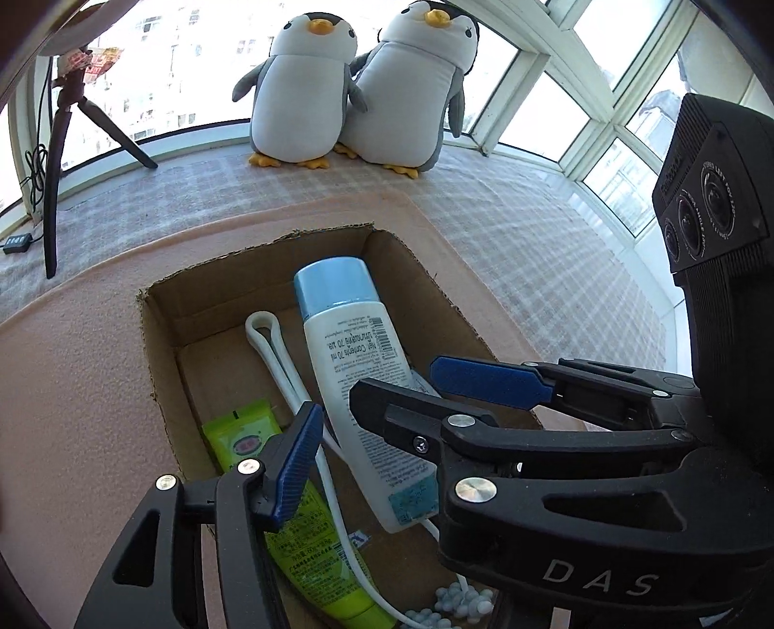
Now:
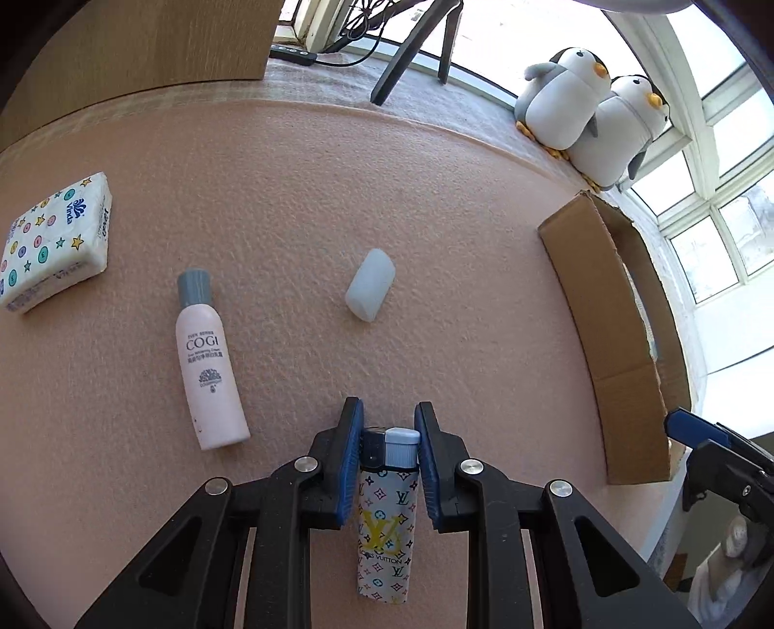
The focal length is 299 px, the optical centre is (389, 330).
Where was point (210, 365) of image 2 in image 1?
out of view
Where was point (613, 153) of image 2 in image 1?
[407, 117]
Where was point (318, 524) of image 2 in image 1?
on the gripper
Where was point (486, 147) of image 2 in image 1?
[145, 250]
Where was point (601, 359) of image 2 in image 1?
hidden
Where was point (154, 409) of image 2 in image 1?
out of view
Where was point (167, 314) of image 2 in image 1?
out of view
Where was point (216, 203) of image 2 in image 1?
out of view
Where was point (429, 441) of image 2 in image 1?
on the gripper
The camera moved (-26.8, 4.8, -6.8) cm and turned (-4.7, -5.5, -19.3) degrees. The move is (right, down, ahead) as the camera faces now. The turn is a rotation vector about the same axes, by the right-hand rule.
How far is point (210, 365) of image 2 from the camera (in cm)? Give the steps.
Match in image 1: out of view, so can't triangulate
Depth ≈ 9.3 cm
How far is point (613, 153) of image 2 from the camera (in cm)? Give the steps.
Match in image 1: (407, 117)
Lens distortion: too large to triangulate
Depth ≈ 36.0 cm
